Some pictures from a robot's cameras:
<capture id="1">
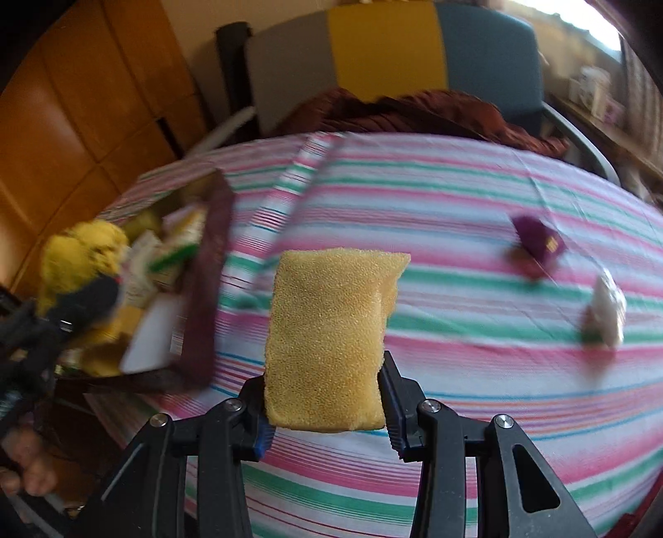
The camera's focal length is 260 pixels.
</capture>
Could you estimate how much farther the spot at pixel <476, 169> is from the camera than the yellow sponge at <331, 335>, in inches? 7.4 inches
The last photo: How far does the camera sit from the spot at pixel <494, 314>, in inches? 6.7 inches
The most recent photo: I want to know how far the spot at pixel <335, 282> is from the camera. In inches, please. 3.7 inches
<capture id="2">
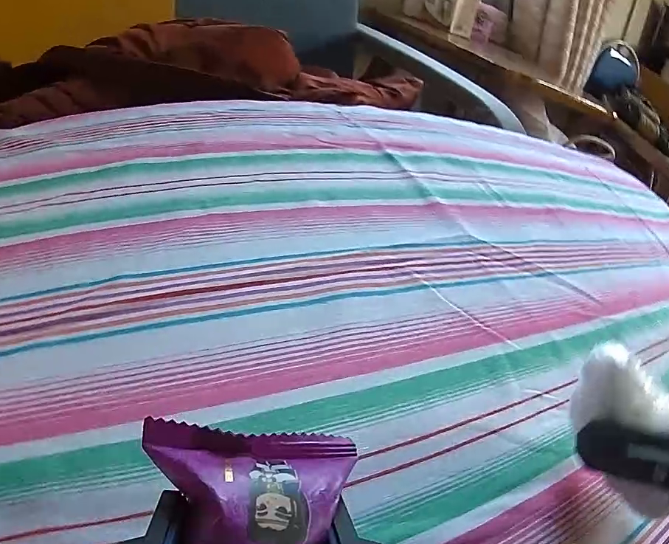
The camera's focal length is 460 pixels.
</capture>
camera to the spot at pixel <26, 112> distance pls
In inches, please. 13.2 inches
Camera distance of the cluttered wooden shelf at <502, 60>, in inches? 36.1 inches
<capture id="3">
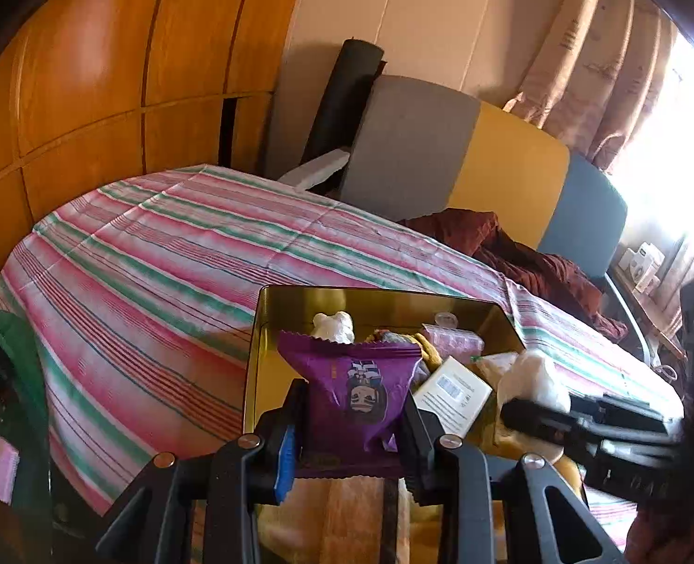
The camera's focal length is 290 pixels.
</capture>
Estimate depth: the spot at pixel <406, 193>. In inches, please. 37.5 inches
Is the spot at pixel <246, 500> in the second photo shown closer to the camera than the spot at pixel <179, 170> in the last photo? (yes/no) Yes
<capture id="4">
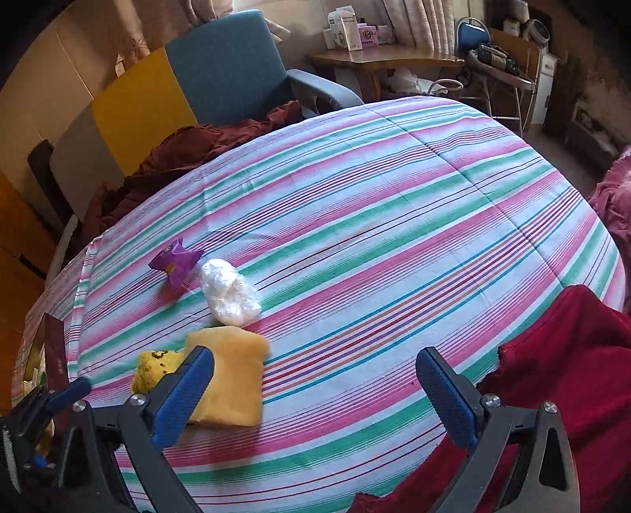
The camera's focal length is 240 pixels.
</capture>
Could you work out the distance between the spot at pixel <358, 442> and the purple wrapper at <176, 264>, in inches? 9.7 inches
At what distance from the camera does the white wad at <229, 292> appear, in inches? 7.7 inches
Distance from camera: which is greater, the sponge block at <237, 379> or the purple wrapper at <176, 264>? The purple wrapper
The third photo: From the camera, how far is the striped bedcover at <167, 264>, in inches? 12.8 inches
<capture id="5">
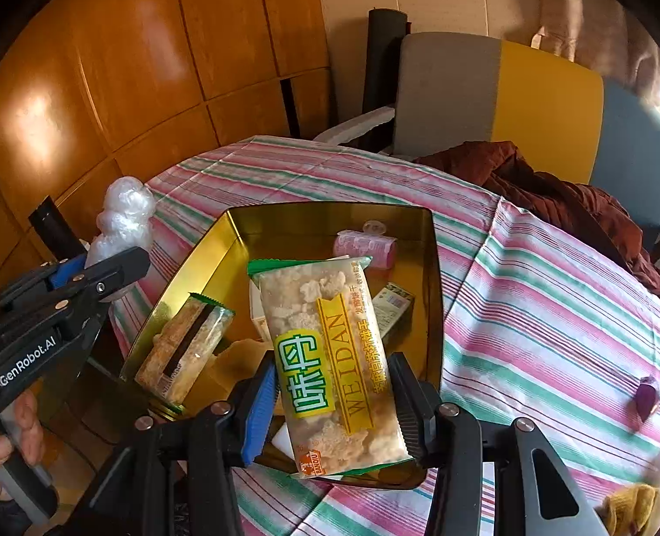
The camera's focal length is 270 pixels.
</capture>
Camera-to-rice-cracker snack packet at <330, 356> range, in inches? 4.0 inches
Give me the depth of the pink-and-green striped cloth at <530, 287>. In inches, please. 9.9 inches
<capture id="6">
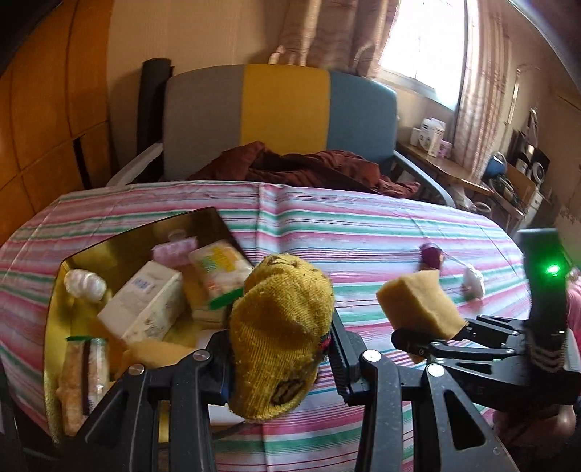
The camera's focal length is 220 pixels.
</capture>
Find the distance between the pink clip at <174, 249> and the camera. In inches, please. 10.5 inches
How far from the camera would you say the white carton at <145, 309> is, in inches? 7.0 inches
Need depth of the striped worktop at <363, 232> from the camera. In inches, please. 15.5 inches
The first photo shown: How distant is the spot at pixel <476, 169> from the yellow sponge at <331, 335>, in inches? 12.7 inches
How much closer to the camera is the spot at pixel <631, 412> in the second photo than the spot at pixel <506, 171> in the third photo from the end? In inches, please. 4.2 inches
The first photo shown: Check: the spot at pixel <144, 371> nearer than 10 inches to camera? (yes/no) Yes
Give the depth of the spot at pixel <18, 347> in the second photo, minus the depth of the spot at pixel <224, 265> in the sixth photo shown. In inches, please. -3.4 inches
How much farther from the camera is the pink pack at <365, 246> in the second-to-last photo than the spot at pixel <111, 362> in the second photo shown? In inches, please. 5.4 inches
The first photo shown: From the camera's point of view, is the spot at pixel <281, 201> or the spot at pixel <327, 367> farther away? The spot at pixel <281, 201>
